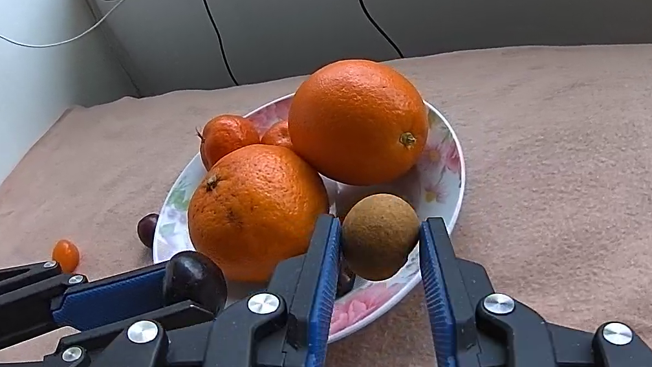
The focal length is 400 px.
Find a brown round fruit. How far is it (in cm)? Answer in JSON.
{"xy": [381, 225], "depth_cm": 11.6}
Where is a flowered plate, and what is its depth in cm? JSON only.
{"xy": [435, 187], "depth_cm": 18.9}
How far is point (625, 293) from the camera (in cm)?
13.9
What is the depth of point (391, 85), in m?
0.185
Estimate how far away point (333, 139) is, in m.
0.184
